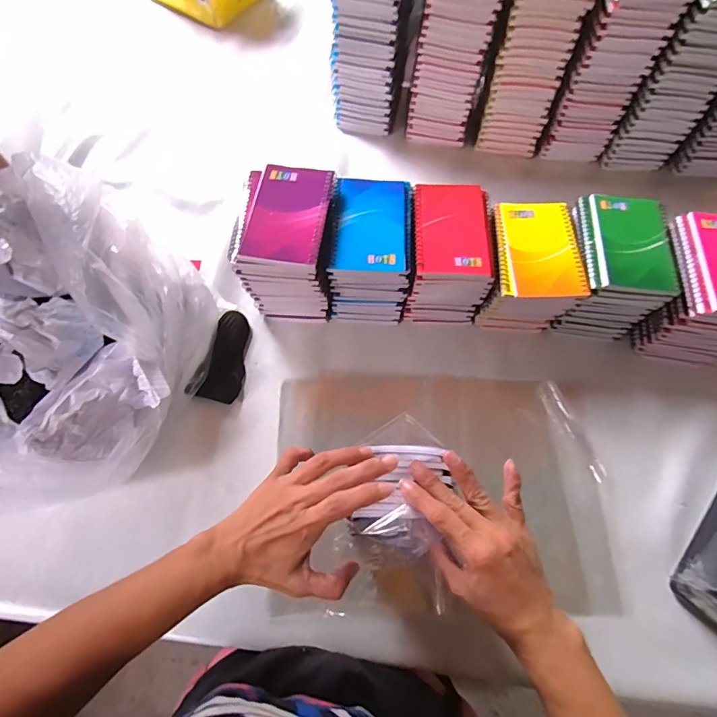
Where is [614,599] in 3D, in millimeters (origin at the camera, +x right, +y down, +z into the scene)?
(267, 251, 449)

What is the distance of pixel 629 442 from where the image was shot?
0.516m

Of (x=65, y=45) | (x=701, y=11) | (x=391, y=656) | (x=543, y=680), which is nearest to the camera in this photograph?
(x=543, y=680)

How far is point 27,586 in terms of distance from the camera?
44.7cm

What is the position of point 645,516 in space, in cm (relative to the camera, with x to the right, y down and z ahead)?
(31.9, 17.6, 48.1)

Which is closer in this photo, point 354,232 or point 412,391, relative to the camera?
point 354,232

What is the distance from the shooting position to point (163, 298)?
0.478 metres

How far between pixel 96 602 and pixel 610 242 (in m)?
0.595

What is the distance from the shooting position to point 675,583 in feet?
1.442

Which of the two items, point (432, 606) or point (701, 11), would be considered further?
point (701, 11)

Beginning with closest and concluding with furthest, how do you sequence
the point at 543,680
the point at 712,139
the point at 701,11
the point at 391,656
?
1. the point at 543,680
2. the point at 391,656
3. the point at 701,11
4. the point at 712,139

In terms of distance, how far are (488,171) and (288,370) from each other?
469mm

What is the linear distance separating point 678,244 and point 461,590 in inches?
17.76

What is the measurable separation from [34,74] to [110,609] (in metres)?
0.855

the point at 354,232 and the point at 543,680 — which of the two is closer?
the point at 543,680

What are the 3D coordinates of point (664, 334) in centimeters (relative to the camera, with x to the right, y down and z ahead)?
(36.0, -2.8, 50.9)

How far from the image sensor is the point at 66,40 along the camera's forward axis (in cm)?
74.7

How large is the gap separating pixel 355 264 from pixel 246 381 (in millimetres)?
199

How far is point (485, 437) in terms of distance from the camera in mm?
521

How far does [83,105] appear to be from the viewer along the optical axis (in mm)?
688

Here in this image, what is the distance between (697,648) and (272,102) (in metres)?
0.903

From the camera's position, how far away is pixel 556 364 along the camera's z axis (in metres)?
0.554

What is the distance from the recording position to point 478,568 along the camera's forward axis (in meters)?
0.317
